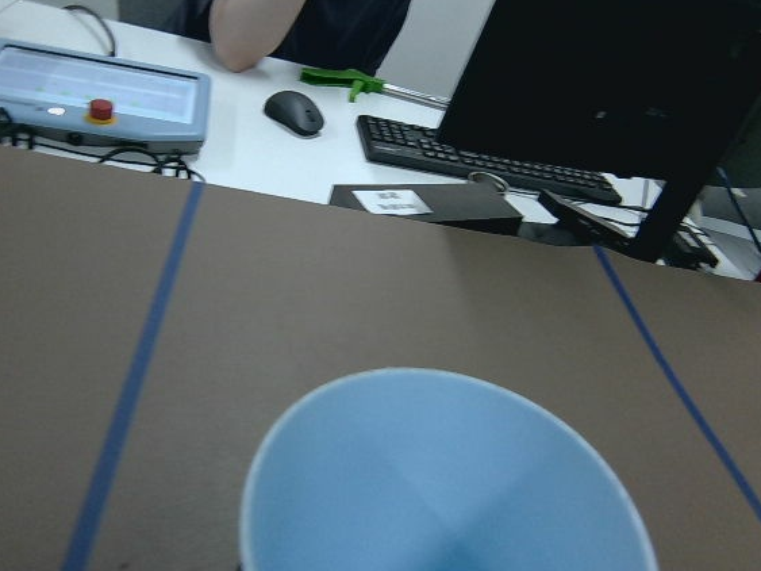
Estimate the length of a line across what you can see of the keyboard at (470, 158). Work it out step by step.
Actual size ~ 39.8 cm
Endpoints: (359, 136), (612, 187)
Size in pixels = sqrt((612 - 359)**2 + (187 - 136)**2) = 258 px
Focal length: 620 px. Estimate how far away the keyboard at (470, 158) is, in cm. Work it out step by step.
Depth = focal length * actual size / size in pixels = 620 * 39.8 / 258 = 95.6 cm
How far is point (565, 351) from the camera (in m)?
0.485
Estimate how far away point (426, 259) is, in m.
0.551
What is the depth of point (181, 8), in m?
1.020
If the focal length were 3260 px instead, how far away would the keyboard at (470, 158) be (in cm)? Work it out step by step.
Depth = focal length * actual size / size in pixels = 3260 * 39.8 / 258 = 502.9 cm
